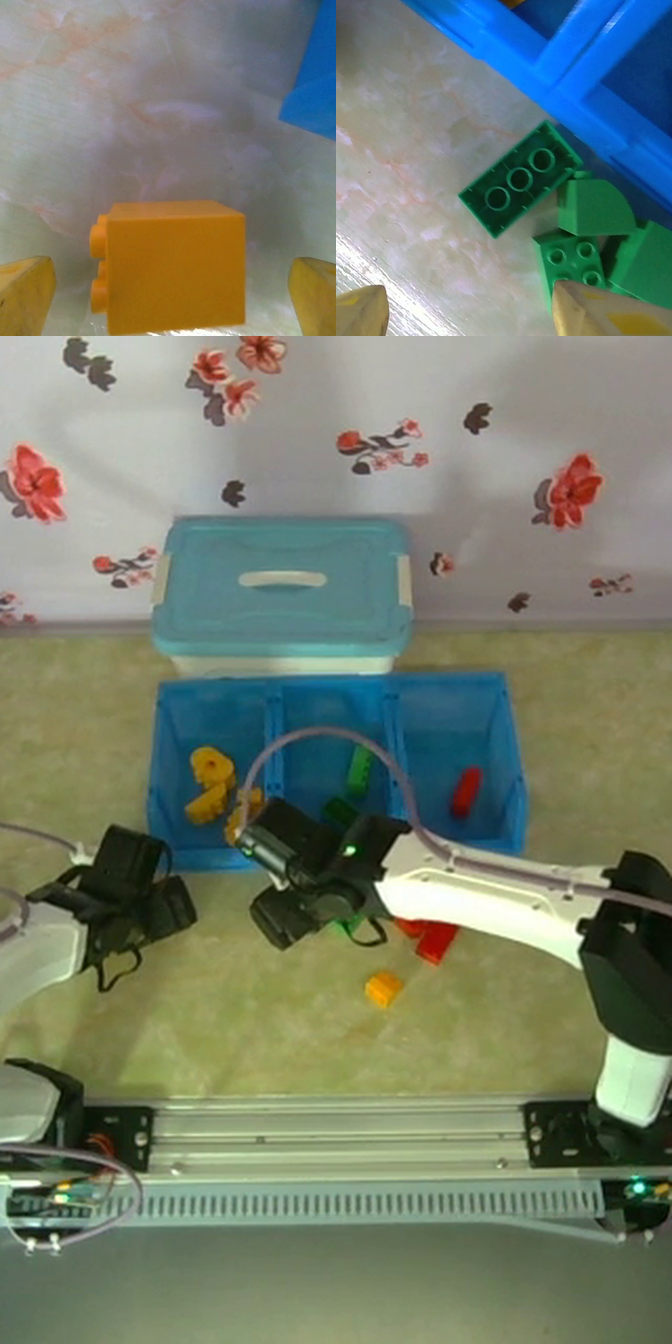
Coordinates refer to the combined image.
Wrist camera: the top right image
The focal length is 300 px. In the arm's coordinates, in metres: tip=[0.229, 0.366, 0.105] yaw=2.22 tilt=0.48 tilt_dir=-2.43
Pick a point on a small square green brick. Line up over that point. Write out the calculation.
Small square green brick: at (568, 259)
Going straight down, the gripper lands at: (474, 246)
Error right in the picture ≈ 0.052 m
Error up in the picture ≈ -0.006 m
Picture right, in the arm's axes = (cos(yaw), sin(yaw)) = (cos(2.22), sin(2.22)) = (-0.605, 0.797)
Picture up, in the arm's axes = (-sin(yaw), cos(yaw)) = (-0.797, -0.605)
Move = error right · picture right + error up · picture up = 0.052 · (-0.605, 0.797) + (-0.006) · (-0.797, -0.605) = (-0.027, 0.045) m
New position = tip + move = (0.229, 0.366) + (-0.027, 0.045) = (0.202, 0.411) m
Distance to move = √((-0.027)² + 0.045²) = 0.052 m
Lined up to begin with (within 0.02 m)? 0.052 ≥ 0.02, so no
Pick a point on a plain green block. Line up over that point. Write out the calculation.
Plain green block: at (657, 264)
Going straight down, the gripper lands at: (474, 246)
Error right in the picture ≈ 0.094 m
Error up in the picture ≈ -0.007 m
Picture right, in the arm's axes = (cos(yaw), sin(yaw)) = (cos(2.22), sin(2.22)) = (-0.605, 0.797)
Picture up, in the arm's axes = (-sin(yaw), cos(yaw)) = (-0.797, -0.605)
Move = error right · picture right + error up · picture up = 0.094 · (-0.605, 0.797) + (-0.007) · (-0.797, -0.605) = (-0.051, 0.079) m
New position = tip + move = (0.229, 0.366) + (-0.051, 0.079) = (0.178, 0.445) m
Distance to move = √((-0.051)² + 0.079²) = 0.094 m
Lined up to begin with (within 0.02 m)? 0.094 ≥ 0.02, so no
